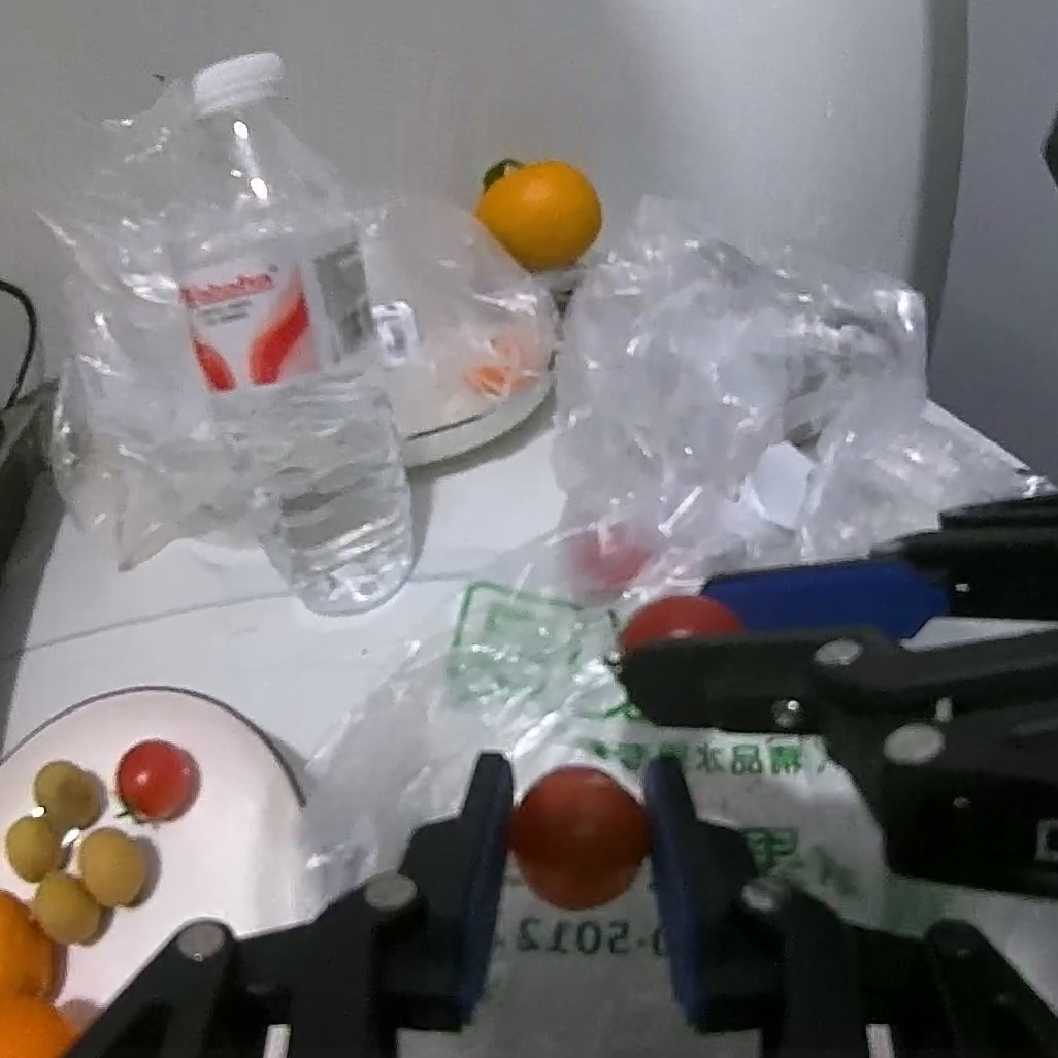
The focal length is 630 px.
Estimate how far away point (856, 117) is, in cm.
50.0
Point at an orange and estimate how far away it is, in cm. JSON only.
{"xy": [539, 209], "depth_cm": 38.6}
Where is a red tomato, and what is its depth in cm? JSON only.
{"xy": [580, 828], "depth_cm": 10.6}
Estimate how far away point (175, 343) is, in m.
0.20
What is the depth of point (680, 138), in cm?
47.5
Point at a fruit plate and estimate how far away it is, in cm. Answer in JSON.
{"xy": [230, 861], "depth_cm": 17.2}
